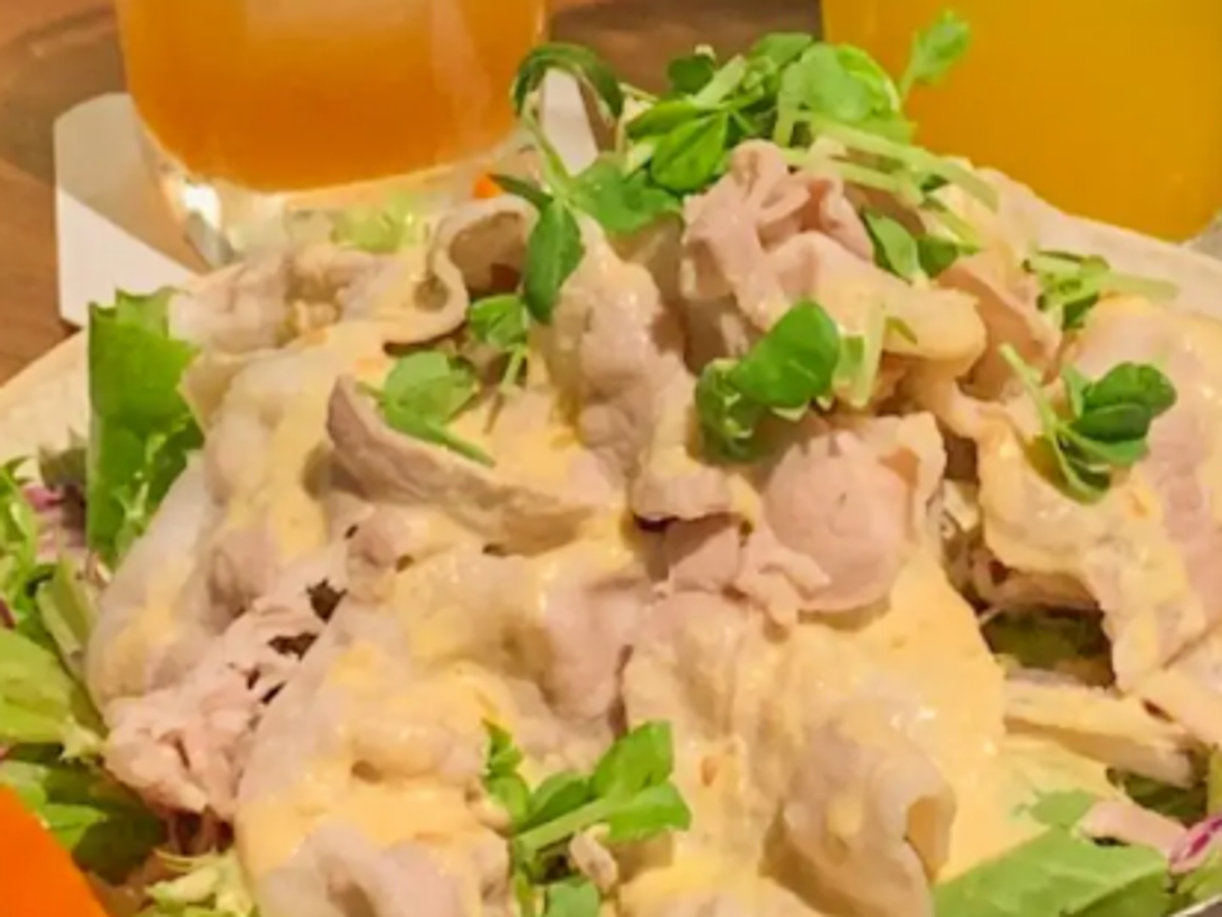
Depth to the pork slice with dressing located at column 815, row 806, please. Use centimetres. Just the number.
Answer:
47.7
Need depth of the sliced pork located at column 1158, row 501 from the camera. Use centimetres. Just the number.
Answer:
52.3
